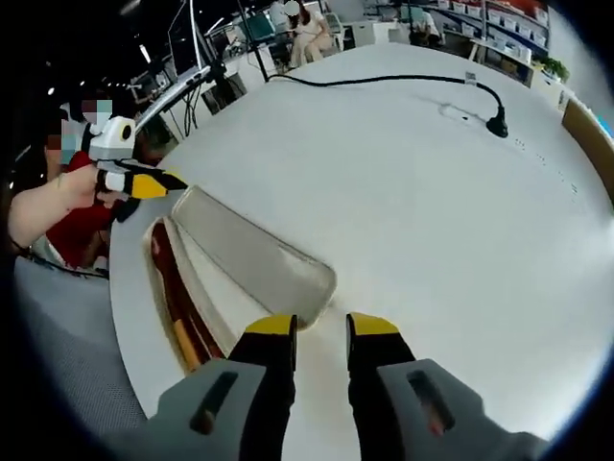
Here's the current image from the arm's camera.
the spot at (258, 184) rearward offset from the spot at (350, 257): 6.6 cm
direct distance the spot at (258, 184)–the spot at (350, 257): 13.0 cm
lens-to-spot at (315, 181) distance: 19.4 cm
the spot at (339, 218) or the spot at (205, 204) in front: the spot at (339, 218)
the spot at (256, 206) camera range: 19.5 cm
